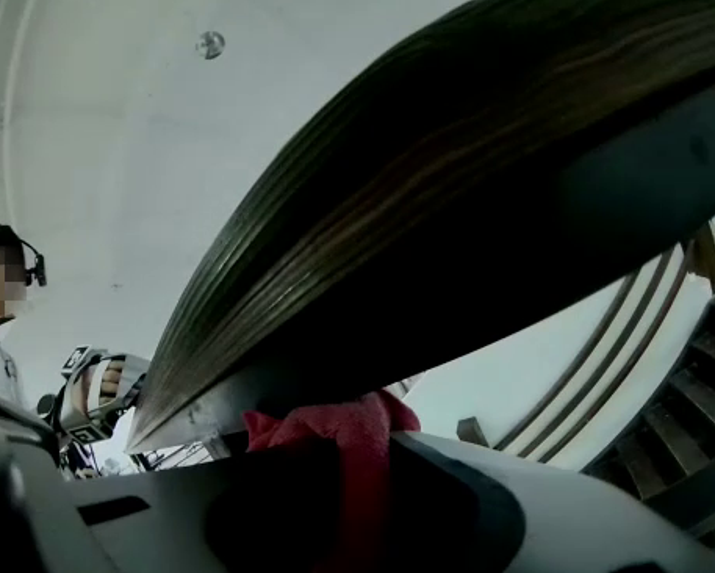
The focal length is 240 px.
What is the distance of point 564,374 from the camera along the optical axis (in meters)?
1.188

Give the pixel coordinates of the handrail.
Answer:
[499, 187]

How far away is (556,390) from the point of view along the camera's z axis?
1210mm

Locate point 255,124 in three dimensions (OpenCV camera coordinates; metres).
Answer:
(-1.338, -2.157, 2.757)

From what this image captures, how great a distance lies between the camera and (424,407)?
174.2 cm

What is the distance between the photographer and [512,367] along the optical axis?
1390mm

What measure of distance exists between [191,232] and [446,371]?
4148 mm

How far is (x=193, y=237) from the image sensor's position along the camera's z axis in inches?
140.12

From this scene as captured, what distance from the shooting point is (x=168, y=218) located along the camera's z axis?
9.740ft

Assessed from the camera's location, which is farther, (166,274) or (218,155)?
(166,274)

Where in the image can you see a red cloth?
(344, 443)

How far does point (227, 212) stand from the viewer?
12.102 ft

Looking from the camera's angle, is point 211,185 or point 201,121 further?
point 211,185

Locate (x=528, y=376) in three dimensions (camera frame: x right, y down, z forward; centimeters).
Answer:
(117.7, 59.6, 133.4)

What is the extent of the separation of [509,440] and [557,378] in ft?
2.042

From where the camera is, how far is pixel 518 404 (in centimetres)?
136.4

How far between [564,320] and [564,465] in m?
1.181

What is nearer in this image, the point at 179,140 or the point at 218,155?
the point at 179,140

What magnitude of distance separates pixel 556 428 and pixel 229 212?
491.0 cm
